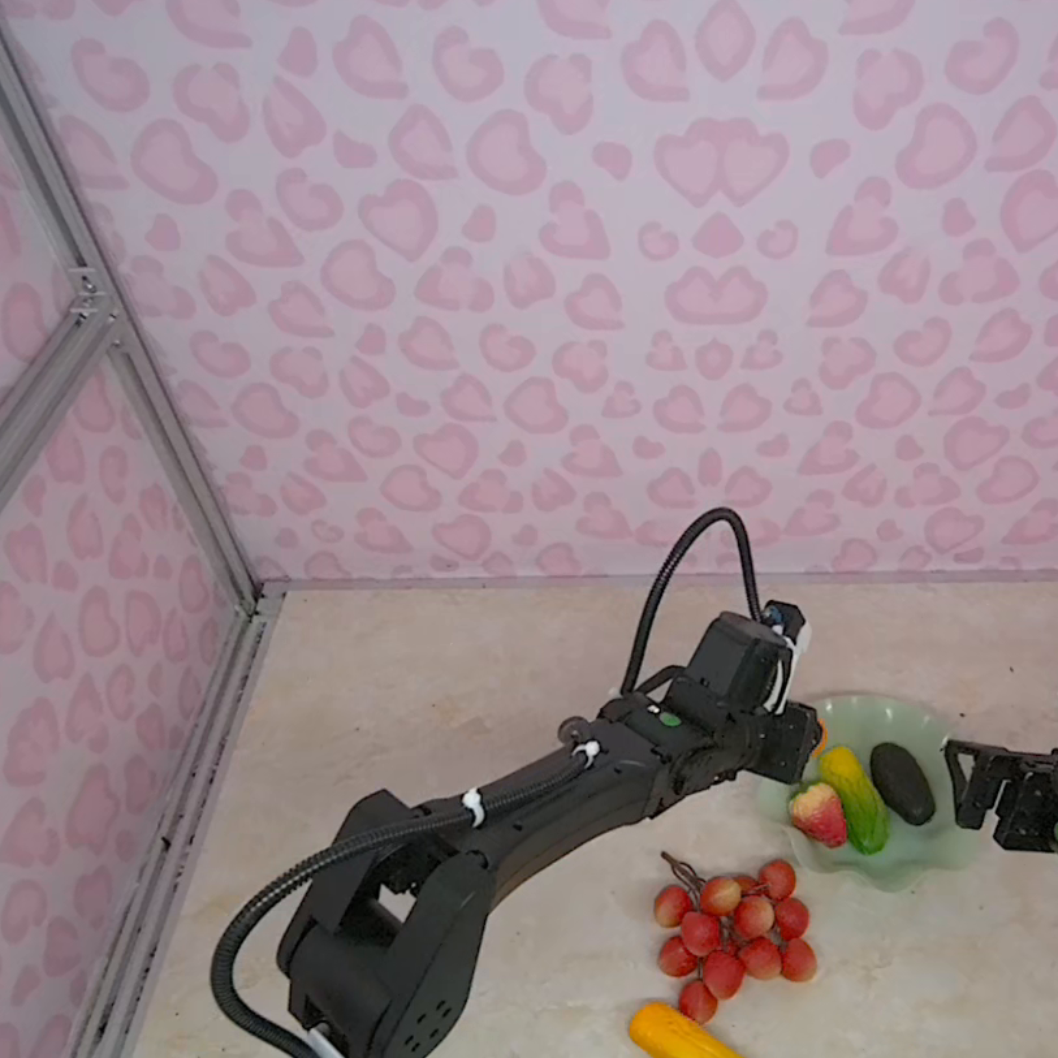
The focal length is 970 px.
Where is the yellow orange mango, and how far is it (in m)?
(692, 1050), 0.829 m
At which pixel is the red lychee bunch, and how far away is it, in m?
(724, 932), 0.896 m
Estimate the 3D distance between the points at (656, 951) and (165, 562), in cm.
70.6
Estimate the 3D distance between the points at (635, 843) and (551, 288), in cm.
57.0
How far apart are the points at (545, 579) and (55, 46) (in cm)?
70.1
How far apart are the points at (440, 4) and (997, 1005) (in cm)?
99.2
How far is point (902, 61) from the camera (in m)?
0.838
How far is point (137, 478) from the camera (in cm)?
104.5
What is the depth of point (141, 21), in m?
0.793
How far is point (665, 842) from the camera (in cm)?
99.8
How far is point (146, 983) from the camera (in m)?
0.928
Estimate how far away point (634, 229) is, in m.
0.939
